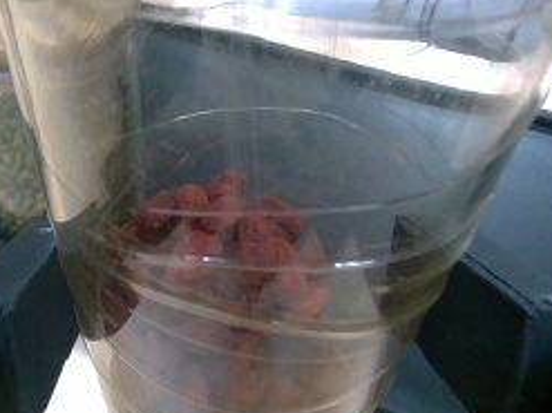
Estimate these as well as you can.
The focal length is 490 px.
The distance between the lens and pixel [490, 233] is 22cm.
From the viewpoint of this photo, pixel [240, 409] is 7cm away.
Pixel [501, 400] and pixel [16, 338] sit about 7cm from each other.
Relative to the camera, pixel [530, 369] sits at a depth of 7cm.
In camera coordinates, pixel [23, 273] has a depth of 7cm.
From pixel [23, 273] to pixel [240, 409] it is 4cm.
The depth of pixel [501, 400] is 8cm.
